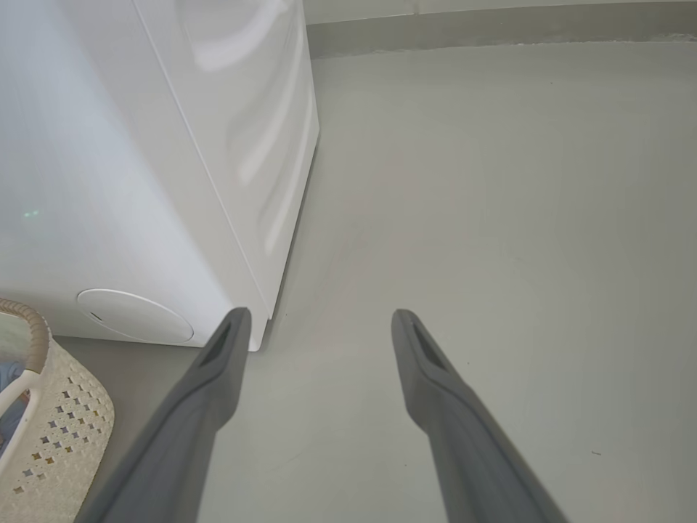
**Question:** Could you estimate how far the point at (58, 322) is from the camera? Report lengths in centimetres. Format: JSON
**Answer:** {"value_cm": 35.0}

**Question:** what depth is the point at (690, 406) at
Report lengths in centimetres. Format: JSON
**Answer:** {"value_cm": 33.0}

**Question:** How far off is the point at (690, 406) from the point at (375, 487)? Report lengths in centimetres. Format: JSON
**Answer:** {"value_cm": 29.4}

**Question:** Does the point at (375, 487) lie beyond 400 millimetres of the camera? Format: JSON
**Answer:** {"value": false}

